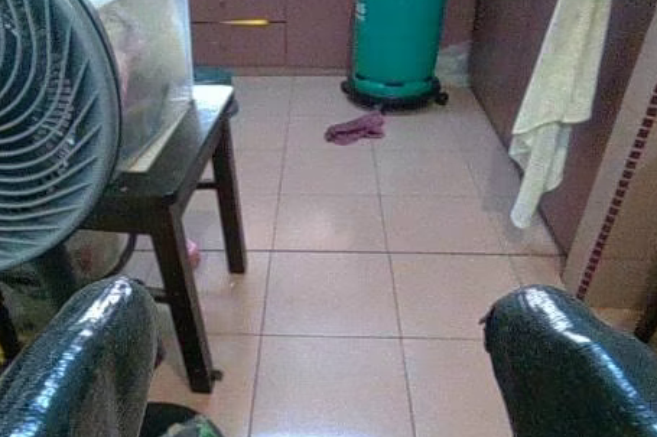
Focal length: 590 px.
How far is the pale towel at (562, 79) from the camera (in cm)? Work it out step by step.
Actual size ≈ 10.8 cm
Endpoints: (534, 70), (593, 90)
Size in pixels = √((593 - 534)² + (90 - 70)²) = 62 px
Depth = focal length × actual size / size in pixels = 590 × 10.8 / 62 = 102.8 cm
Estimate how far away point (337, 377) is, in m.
1.023
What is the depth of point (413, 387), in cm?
99.8
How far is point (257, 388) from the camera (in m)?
1.013
